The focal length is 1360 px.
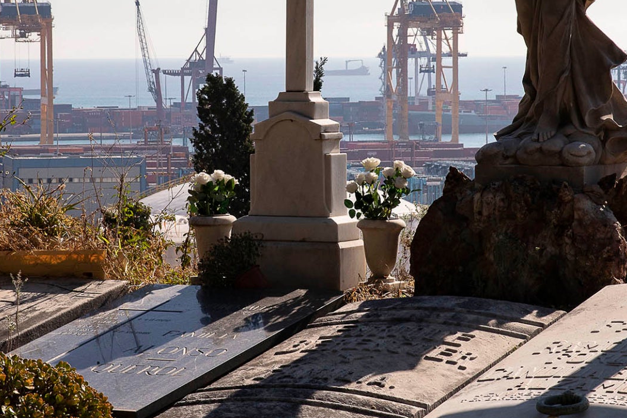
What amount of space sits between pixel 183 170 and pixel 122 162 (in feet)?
11.0

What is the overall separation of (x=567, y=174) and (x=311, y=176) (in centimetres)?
161

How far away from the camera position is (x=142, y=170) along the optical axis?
144 feet

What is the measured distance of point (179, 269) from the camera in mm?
8929

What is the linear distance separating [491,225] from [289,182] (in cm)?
146

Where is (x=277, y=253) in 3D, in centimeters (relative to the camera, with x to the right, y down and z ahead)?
(-21, 26, 811)

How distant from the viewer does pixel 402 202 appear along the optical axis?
30.5 ft

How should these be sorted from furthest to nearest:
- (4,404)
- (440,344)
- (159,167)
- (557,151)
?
(159,167)
(557,151)
(440,344)
(4,404)

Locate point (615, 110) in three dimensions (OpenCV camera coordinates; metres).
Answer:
(1.73, -0.56, 7.79)

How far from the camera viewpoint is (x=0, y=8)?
71989 millimetres

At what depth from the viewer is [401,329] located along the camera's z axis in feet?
21.0

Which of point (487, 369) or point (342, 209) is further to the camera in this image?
point (342, 209)

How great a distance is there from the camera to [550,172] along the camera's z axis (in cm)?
746

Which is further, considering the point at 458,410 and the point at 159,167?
the point at 159,167

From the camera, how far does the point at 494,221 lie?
731 cm

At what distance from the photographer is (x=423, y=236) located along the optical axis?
754 centimetres

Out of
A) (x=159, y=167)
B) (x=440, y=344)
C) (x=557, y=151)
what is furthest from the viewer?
(x=159, y=167)

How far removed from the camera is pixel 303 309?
7201 mm

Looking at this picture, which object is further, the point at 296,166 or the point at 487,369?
the point at 296,166

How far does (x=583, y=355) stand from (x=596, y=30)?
2.50 meters

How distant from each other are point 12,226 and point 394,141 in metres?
64.0

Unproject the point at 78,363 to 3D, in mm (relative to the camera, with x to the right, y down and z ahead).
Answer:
(-1099, 720, 6364)

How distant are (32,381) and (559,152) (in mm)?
3392
